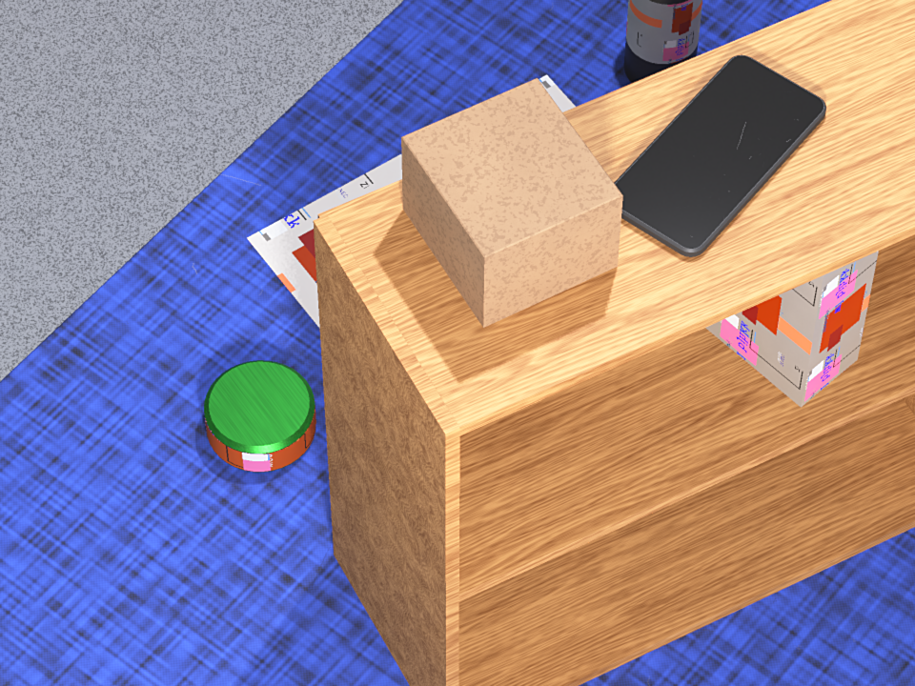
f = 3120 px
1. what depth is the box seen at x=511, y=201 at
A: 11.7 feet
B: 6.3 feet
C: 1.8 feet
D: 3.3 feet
B
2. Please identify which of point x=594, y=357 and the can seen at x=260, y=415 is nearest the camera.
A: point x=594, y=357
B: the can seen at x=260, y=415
A
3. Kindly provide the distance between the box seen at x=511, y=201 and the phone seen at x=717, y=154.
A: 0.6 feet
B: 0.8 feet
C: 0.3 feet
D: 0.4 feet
A
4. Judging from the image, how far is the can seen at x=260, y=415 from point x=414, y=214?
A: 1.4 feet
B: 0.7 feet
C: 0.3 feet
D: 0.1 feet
A
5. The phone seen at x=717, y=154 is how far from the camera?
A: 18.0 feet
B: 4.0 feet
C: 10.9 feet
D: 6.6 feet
D
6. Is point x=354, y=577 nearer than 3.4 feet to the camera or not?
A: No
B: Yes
A
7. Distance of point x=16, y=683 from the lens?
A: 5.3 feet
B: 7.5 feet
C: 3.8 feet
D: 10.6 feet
B
